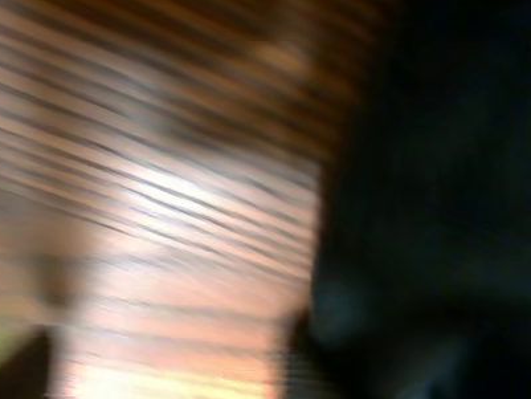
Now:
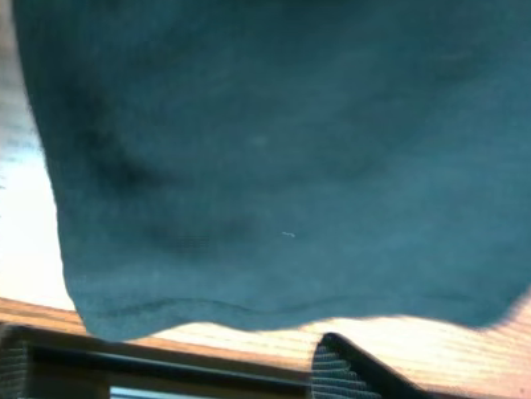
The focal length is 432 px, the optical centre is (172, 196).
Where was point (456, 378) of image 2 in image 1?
out of view
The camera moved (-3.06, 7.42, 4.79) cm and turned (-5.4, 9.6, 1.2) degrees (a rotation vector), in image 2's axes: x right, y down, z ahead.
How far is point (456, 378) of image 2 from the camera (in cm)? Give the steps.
Same point in image 1: out of view, so can't triangulate
Depth ≈ 23.2 cm
